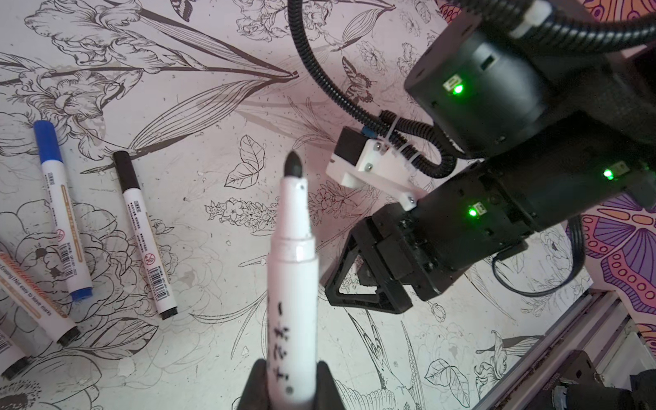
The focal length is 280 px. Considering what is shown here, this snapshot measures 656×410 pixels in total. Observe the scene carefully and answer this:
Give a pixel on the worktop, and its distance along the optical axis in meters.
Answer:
[207,81], 0.304 meters

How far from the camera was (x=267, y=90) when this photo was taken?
1.130 feet

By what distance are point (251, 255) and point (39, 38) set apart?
0.267m

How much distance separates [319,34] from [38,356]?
46.8 centimetres

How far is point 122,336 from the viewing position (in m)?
0.186

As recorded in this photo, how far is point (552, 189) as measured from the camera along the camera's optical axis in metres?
0.173

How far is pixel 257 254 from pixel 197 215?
0.065 meters

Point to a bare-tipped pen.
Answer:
[293,275]

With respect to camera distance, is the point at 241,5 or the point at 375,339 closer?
the point at 375,339

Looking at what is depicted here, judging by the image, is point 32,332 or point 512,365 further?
point 512,365

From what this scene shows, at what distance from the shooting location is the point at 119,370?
0.178 metres

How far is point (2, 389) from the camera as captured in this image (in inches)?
5.68

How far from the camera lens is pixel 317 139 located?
356 mm

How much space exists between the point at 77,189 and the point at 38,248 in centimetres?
4.9

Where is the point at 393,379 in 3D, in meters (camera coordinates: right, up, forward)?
(0.064, -0.166, 0.292)

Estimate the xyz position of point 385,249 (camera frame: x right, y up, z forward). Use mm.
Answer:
(38, -30, 205)

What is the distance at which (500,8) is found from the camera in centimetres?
13.2

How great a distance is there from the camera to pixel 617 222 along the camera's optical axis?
0.575 metres
